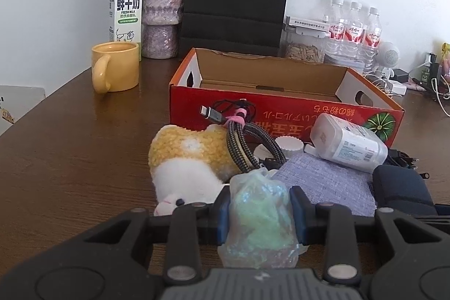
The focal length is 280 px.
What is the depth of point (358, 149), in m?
0.302
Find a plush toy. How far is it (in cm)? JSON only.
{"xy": [187, 163], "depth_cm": 21.9}
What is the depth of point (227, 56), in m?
0.522
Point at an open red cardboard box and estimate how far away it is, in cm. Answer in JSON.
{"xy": [287, 104], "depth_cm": 33.6}
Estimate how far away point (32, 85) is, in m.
0.750
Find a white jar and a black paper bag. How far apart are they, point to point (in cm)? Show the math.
White jar: pixel (349, 143), depth ≈ 29.8 cm
Black paper bag: pixel (237, 1), depth ≈ 62.5 cm
Gap across the image ≈ 36.1 cm
Depth gap = 62.5 − 29.8 = 32.7 cm
Straight-line distance = √(gap across the image² + depth gap²) = √(36.1² + 32.7²) = 48.7 cm
